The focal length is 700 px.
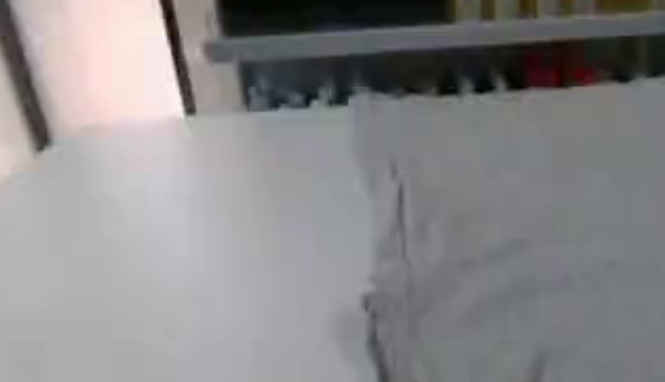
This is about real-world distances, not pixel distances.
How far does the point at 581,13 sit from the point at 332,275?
1110 millimetres

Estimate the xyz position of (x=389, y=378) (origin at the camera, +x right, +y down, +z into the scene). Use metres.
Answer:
(0.022, 0.070, 0.257)

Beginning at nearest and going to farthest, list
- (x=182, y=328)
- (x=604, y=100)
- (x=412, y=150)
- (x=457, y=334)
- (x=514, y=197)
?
(x=457, y=334) → (x=182, y=328) → (x=514, y=197) → (x=412, y=150) → (x=604, y=100)

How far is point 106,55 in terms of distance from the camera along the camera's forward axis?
6.574 feet

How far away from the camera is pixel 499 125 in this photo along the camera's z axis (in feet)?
1.685

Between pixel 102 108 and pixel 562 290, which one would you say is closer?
pixel 562 290

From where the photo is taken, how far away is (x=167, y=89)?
6.627 feet

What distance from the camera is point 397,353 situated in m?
0.272

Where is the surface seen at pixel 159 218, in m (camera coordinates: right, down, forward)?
(-0.099, 0.017, 0.431)

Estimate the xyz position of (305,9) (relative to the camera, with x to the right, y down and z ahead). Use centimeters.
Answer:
(-4.2, -32.9, 134.5)

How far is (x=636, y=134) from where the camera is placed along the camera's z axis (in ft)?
1.536

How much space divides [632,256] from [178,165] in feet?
1.058

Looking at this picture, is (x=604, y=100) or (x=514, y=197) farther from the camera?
(x=604, y=100)

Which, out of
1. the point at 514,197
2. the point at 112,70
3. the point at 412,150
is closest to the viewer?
the point at 514,197

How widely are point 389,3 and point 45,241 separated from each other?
40.04 inches

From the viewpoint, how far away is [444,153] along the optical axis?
475 mm

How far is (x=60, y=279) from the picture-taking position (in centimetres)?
37.3

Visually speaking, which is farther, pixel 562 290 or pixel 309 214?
pixel 309 214

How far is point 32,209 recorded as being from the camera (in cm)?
47.0

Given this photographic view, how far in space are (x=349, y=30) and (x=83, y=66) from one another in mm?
993

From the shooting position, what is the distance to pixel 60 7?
1.971 metres

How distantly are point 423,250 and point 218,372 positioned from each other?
12.2 centimetres

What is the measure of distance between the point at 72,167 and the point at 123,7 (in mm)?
1521
